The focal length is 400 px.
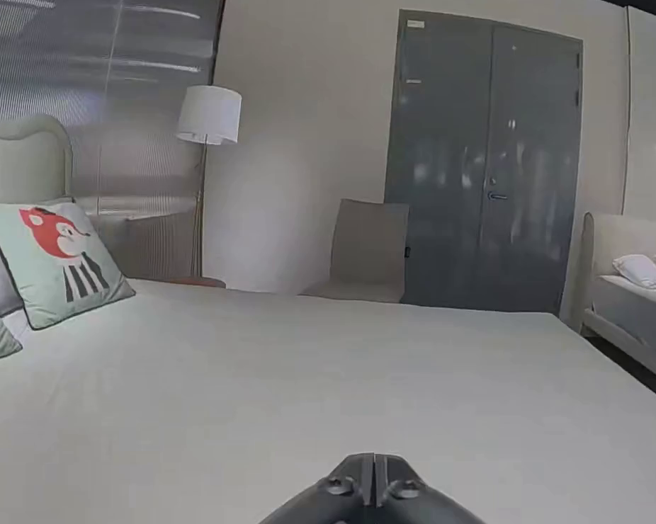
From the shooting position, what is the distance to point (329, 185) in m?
2.876

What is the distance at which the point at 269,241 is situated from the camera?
116.57 inches

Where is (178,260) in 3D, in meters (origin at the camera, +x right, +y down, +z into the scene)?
(-1.055, -0.015, 2.731)

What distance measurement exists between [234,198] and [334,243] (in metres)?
1.207

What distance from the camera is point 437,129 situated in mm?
2734

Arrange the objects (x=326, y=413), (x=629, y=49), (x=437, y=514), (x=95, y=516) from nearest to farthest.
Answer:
(x=437, y=514) < (x=95, y=516) < (x=326, y=413) < (x=629, y=49)

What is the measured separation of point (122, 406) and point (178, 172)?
7.662ft

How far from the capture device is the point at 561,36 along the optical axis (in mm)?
2474

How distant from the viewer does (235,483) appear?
1.437 ft

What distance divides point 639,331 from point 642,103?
1.948 meters

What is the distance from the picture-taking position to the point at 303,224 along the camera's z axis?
2927 millimetres

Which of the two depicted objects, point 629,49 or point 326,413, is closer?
point 326,413

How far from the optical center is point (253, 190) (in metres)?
2.932

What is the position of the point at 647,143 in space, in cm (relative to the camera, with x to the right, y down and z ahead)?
(249.8, -100.4, 244.0)

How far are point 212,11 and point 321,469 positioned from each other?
324.5cm

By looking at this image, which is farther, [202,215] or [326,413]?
[202,215]

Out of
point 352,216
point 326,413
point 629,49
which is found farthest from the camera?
point 629,49

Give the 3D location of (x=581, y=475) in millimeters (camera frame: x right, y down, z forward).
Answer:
(340, 294, 424)

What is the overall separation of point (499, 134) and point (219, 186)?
83.01 inches

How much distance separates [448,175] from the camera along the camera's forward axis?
277.1cm

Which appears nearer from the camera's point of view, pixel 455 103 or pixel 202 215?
pixel 455 103

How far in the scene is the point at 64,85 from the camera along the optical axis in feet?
4.813

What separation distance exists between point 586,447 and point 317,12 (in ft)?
10.407
